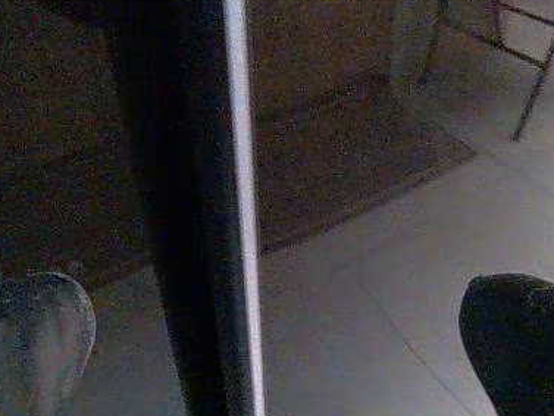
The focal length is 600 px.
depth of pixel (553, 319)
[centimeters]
Around 7.9 centimeters.

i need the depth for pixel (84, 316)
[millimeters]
Around 101 millimeters.

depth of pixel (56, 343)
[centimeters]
Around 8.7 centimeters.

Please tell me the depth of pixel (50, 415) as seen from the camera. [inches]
Around 3.3 inches.

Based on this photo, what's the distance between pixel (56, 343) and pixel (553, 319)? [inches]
Around 2.8 inches.

